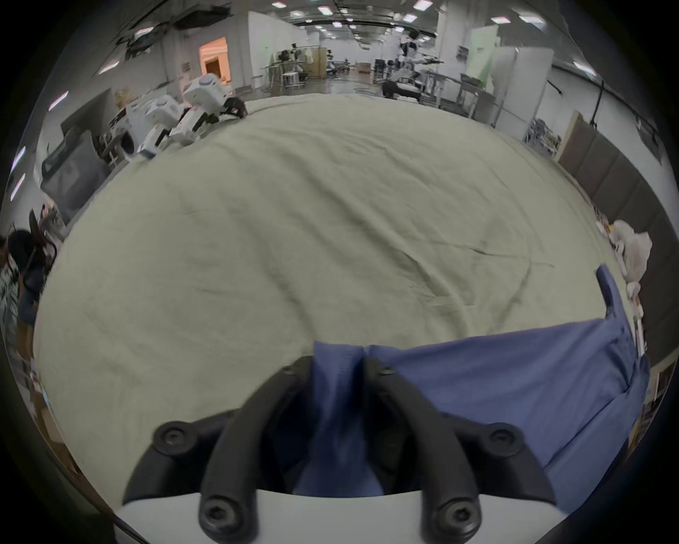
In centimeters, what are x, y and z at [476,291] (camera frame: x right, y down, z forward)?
(10.7, 1.5, 13.4)

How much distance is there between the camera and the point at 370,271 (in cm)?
14.1

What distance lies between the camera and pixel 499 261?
15.0cm

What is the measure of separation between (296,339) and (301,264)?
55 millimetres

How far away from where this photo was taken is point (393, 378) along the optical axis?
8.0cm

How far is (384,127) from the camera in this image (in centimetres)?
32.4

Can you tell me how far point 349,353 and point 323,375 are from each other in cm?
1.9

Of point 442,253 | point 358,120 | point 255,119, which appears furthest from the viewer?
point 255,119

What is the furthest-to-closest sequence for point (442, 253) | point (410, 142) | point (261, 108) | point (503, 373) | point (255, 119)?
point (261, 108) → point (255, 119) → point (410, 142) → point (442, 253) → point (503, 373)

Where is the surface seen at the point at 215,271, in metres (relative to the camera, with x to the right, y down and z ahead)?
(-0.099, -0.001, 0.140)

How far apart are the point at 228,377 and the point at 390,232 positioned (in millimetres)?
159

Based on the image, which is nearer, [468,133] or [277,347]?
[277,347]

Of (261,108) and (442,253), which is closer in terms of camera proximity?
(442,253)

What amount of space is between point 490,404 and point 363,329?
9.9 centimetres

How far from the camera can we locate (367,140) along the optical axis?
0.901 ft

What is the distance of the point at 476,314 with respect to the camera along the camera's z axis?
12.3 cm

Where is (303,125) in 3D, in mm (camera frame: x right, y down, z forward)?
(-71, -285, 319)

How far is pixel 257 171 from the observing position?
0.718ft

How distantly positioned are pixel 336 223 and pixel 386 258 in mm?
52

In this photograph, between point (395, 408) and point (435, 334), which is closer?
point (395, 408)

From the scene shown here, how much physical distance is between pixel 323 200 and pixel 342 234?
48 mm

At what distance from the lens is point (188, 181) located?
0.22m

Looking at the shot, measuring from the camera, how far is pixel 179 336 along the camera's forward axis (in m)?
0.11
